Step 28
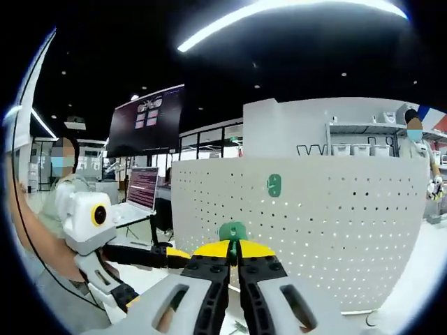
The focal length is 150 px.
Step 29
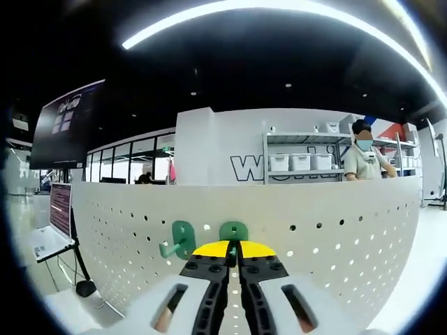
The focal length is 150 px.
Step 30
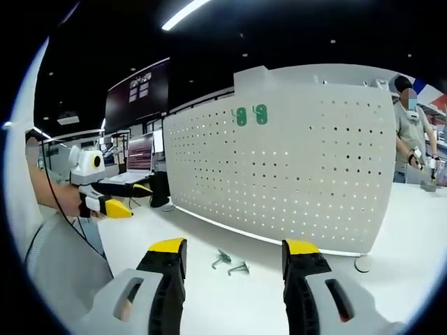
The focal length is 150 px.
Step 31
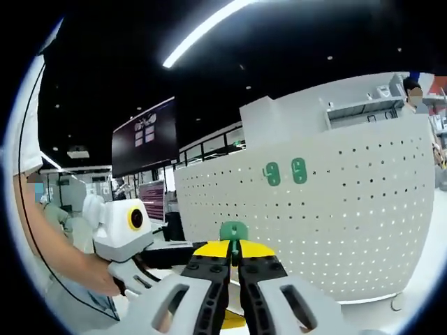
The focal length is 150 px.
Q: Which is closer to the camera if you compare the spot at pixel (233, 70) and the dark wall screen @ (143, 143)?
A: dark wall screen @ (143, 143)
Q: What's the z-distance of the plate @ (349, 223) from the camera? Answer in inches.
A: 7.1
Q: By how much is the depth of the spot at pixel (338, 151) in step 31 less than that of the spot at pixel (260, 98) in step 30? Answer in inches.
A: 4.0
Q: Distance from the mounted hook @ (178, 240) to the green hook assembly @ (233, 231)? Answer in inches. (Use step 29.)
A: 2.3
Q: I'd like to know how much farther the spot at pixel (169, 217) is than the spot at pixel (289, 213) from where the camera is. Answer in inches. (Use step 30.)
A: 7.7
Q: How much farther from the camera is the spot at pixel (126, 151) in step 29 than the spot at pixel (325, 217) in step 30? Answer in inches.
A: 135.9
